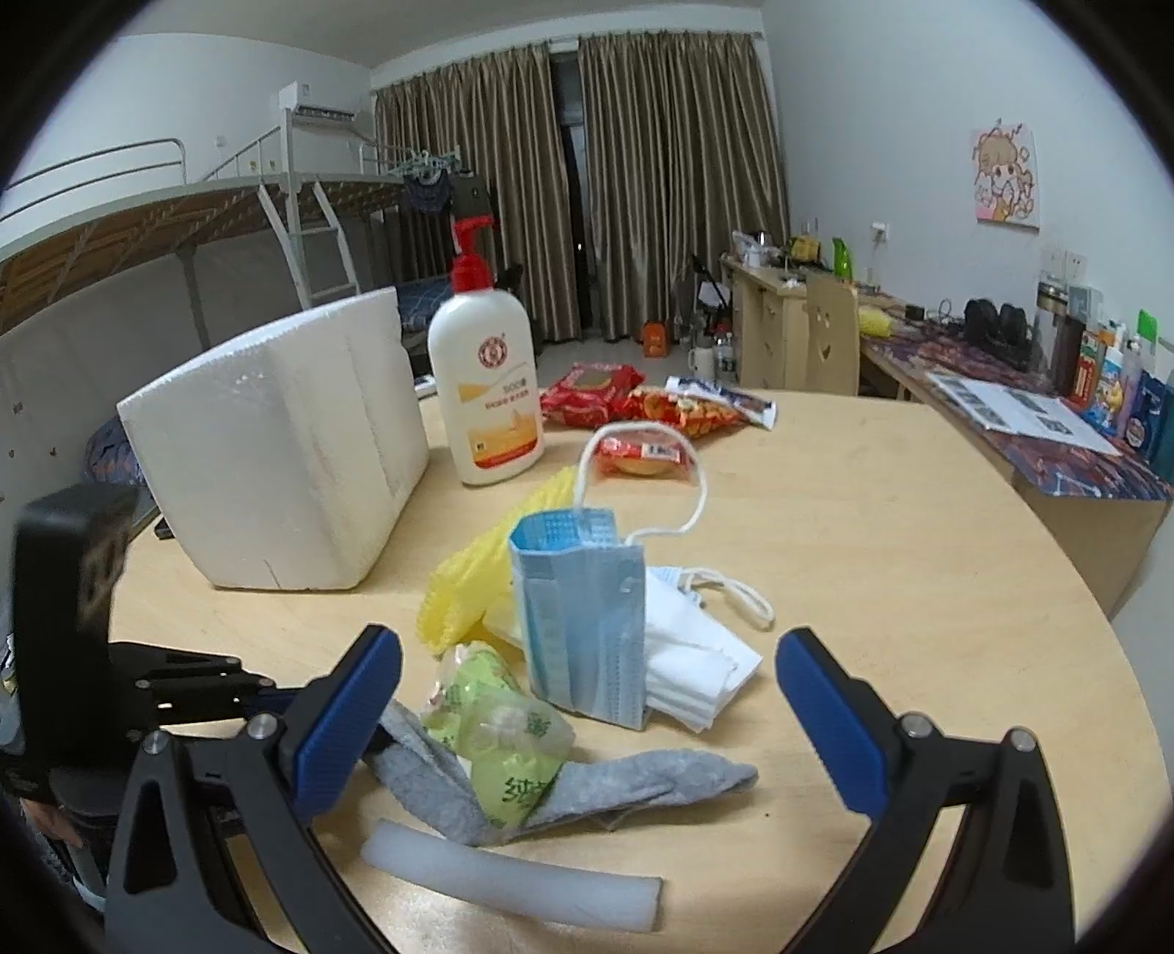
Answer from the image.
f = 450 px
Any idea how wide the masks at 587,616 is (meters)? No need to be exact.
About 0.04 m across.
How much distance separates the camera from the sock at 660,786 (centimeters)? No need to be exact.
12 cm or so.
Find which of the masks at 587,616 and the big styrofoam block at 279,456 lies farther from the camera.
The big styrofoam block is further away.
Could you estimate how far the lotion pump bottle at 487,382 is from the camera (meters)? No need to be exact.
Depth: 0.30 m.
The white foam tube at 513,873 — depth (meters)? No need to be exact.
0.11 m, roughly.
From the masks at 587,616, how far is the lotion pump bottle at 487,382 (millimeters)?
Estimated: 212 mm.
